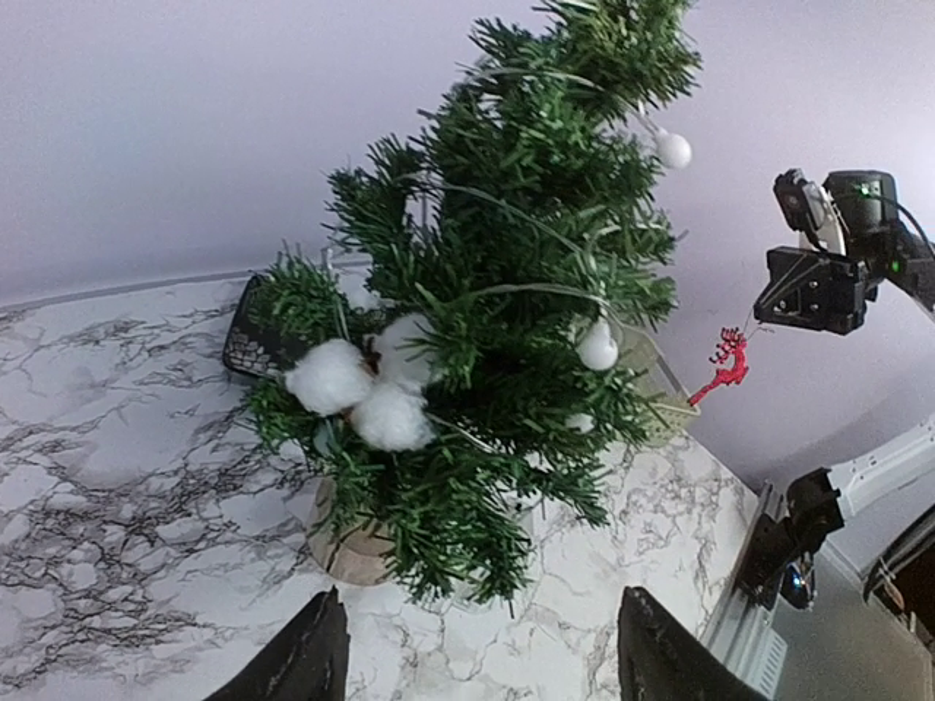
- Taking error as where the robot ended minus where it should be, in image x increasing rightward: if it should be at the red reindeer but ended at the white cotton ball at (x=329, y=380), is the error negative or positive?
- Negative
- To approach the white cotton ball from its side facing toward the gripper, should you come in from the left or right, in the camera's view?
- Right
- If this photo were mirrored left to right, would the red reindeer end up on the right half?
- No
